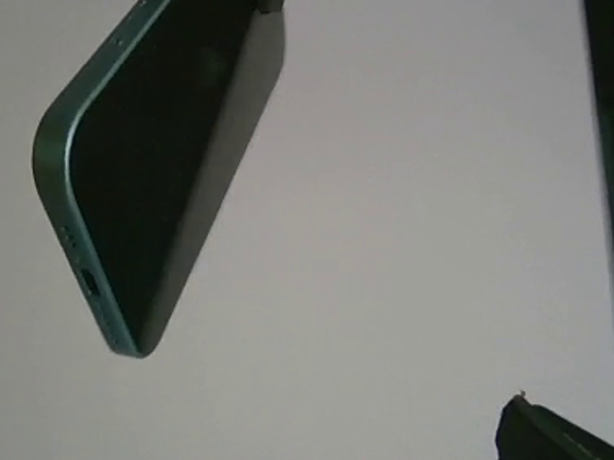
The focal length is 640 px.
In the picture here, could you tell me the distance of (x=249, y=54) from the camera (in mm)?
200

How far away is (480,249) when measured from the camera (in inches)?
25.83

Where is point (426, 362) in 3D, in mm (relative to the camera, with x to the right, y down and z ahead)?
(110, 124, 617)

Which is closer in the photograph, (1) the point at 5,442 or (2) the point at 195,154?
(2) the point at 195,154

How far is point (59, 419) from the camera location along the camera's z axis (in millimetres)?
491

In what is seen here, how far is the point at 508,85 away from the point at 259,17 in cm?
54.5

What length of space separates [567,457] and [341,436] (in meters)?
0.51

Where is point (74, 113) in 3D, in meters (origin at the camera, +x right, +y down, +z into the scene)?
(-0.042, -0.021, 0.113)

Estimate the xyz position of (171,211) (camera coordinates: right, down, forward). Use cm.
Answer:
(-3.4, -0.4, 15.6)

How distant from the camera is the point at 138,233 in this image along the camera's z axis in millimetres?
140

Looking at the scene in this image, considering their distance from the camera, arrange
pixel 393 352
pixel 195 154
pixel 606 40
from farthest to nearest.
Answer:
pixel 606 40, pixel 393 352, pixel 195 154

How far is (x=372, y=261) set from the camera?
0.61 metres

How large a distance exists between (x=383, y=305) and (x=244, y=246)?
0.476 ft

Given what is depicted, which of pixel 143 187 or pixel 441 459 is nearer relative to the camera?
pixel 143 187

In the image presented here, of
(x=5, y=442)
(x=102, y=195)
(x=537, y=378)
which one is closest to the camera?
(x=102, y=195)

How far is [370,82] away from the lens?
0.63 m

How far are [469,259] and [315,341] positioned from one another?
183mm

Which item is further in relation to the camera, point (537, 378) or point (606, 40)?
point (606, 40)

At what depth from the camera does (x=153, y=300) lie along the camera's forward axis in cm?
15.1

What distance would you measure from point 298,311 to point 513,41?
0.38 m

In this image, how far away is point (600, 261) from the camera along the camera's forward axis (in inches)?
28.00

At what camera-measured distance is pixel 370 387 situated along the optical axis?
1.926 feet

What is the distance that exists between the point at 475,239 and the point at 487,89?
15.9 centimetres
